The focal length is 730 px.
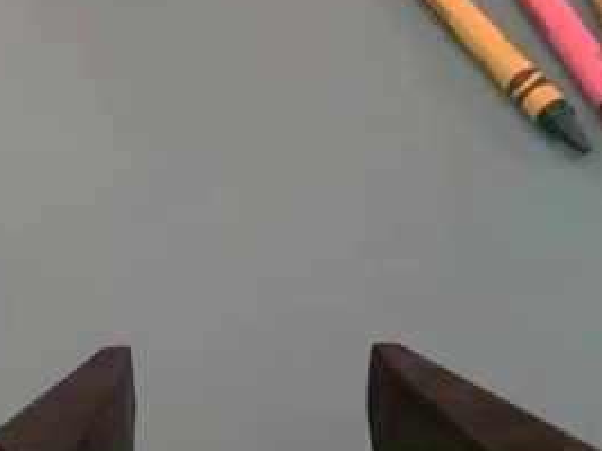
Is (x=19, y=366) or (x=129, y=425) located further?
(x=19, y=366)

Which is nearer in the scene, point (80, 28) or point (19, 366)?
point (19, 366)

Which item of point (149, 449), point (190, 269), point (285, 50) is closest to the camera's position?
point (149, 449)

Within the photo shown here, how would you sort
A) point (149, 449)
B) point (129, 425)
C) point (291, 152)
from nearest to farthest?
point (129, 425), point (149, 449), point (291, 152)

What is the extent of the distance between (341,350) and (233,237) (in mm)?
36

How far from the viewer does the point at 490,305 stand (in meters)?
0.163

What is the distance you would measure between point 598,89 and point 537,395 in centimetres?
8.4

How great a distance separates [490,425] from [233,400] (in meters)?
0.076

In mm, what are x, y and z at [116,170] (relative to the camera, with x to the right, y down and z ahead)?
(-46, -14, 179)

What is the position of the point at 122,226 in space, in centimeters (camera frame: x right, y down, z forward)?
(-4.2, 0.0, 16.9)

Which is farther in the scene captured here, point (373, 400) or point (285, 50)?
point (285, 50)

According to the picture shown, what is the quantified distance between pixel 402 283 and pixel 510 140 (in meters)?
0.051

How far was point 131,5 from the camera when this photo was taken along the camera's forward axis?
0.214 metres

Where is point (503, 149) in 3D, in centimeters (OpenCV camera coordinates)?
(4.8, -1.8, 18.9)

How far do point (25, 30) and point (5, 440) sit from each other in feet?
0.545

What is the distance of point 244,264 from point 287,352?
2.4cm

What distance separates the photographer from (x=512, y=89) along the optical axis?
0.641 ft

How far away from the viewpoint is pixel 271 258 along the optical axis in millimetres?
167

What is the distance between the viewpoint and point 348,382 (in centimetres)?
15.1

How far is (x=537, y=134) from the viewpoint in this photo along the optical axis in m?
0.192

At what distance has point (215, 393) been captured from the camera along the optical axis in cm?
14.7

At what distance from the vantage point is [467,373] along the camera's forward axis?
0.504ft

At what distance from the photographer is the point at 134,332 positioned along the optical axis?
0.504ft
